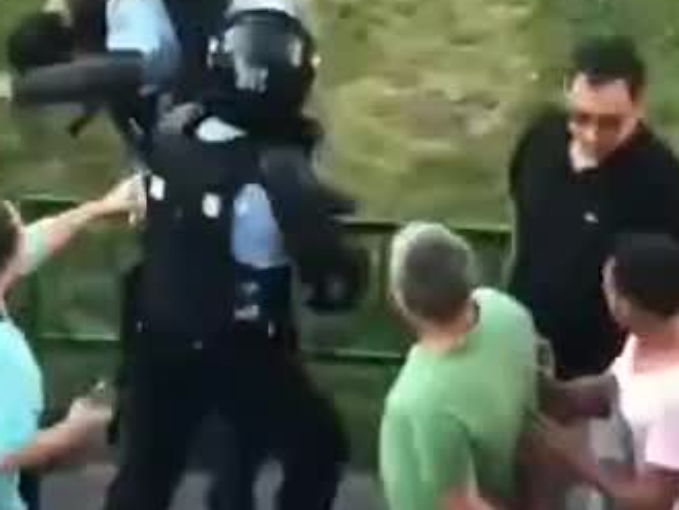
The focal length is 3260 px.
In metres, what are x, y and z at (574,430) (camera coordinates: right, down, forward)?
(0.57, 0.42, 7.90)

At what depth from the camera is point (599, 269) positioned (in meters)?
8.66

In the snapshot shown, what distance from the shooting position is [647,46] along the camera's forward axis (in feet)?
44.8

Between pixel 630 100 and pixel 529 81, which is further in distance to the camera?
pixel 529 81

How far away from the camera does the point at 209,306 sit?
28.6 feet

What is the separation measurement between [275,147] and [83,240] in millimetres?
2767

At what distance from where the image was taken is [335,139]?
43.1ft

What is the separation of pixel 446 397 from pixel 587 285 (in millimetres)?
1316

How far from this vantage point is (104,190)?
12.7 meters

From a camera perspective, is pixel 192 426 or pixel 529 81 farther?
pixel 529 81

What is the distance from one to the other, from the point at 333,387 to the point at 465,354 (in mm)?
3296

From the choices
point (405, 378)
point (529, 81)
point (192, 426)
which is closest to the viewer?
point (405, 378)

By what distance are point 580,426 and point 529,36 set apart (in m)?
6.02

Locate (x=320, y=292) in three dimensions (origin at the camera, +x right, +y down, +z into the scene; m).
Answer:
(-0.05, 0.10, 8.60)

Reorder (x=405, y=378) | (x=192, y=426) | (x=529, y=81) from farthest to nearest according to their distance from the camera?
(x=529, y=81), (x=192, y=426), (x=405, y=378)

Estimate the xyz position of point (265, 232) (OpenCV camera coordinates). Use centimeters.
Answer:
(-20, -6, 870)

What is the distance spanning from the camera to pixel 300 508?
8.98m

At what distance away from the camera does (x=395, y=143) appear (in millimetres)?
13175

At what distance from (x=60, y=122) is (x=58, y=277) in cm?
199

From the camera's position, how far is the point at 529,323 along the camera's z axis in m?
7.82

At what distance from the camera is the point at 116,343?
10757 mm

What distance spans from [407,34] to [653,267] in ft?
21.5

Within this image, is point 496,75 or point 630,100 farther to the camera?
point 496,75
